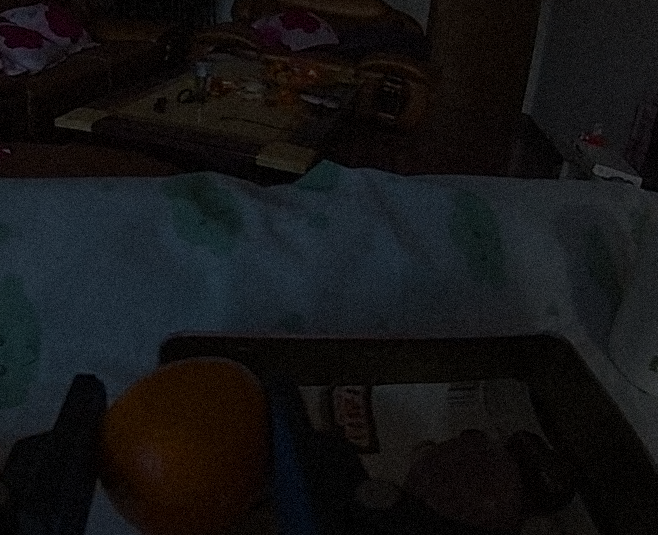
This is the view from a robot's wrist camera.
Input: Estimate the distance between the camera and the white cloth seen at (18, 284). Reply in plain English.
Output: The depth is 23.3 centimetres.
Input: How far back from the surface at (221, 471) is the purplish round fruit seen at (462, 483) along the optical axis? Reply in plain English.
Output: By about 8.0 centimetres.
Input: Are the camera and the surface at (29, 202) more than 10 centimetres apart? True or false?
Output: True
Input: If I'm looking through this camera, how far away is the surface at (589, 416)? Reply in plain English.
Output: That's 24.0 centimetres.
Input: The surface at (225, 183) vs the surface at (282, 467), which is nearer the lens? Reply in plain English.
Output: The surface at (282, 467) is closest.
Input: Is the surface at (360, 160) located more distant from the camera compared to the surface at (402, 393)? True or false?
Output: True
